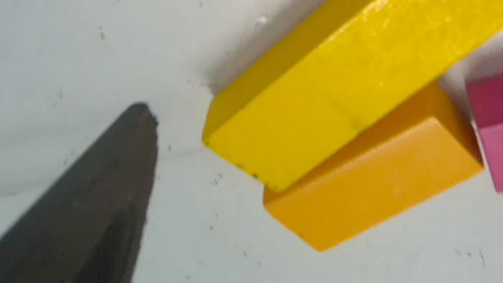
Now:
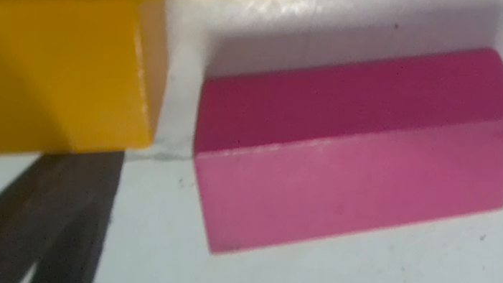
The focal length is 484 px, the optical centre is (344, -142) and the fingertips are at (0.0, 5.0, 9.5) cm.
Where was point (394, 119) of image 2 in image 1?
out of view
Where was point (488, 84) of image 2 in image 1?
out of view
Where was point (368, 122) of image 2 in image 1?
out of view
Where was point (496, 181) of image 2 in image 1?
out of view
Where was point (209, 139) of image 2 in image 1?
[479, 122]
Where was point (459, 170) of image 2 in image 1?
out of view
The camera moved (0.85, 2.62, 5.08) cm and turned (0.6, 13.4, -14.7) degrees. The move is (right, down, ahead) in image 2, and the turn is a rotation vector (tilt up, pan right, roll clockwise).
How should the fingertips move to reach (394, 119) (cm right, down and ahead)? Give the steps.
Match in image 1: out of view, so can't triangulate
Depth by eye ~ 8.6 cm
Right of the camera ~ 0.9 cm
Down from the camera ~ 4.3 cm
Offset = (right, down, depth) - fingertips = (0.9, 4.3, 8.6) - (0.0, 5.0, 9.5) = (0.9, -0.7, -0.9) cm
If I closed now, would that point be between the fingertips? maybe
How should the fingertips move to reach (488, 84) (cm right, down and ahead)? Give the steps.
Match in image 1: out of view, so can't triangulate
Depth by eye ~ 9.3 cm
Right of the camera ~ 2.8 cm
Down from the camera ~ 4.1 cm
Offset = (right, down, depth) - fingertips = (2.8, 4.1, 9.3) - (0.0, 5.0, 9.5) = (2.8, -0.9, -0.2) cm
If I closed now, would that point be between the fingertips? maybe
